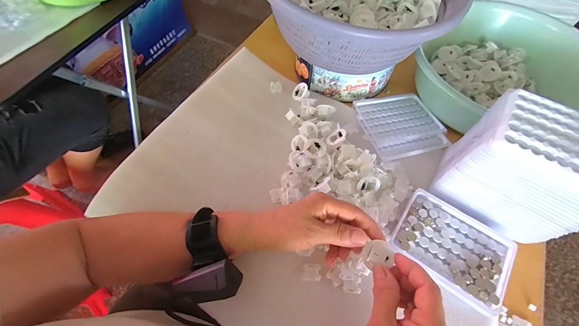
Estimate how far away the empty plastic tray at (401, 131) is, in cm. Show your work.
Endpoints: (366, 136), (437, 118)
Physical span ≈ 12.2 cm
Span in the image = sqrt((437 - 366)^2 + (136 - 118)^2) = 73 px
Focal length ≈ 250 px
Distance from the camera = focal length * physical span / span in the image = 250 * 12.2 / 73 = 41.8 cm
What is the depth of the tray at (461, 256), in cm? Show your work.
Endpoints: (400, 217), (507, 282)
Physical span ≈ 15.8 cm
Span in the image = sqrt((507 - 400)^2 + (282 - 217)^2) = 125 px
Distance from the camera = focal length * physical span / span in the image = 250 * 15.8 / 125 = 31.6 cm
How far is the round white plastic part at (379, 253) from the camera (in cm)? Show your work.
Endpoints: (360, 254), (394, 254)
Physical span ≈ 3.6 cm
Span in the image = 394 - 360 = 34 px
Distance from the camera = focal length * physical span / span in the image = 250 * 3.6 / 34 = 26.5 cm
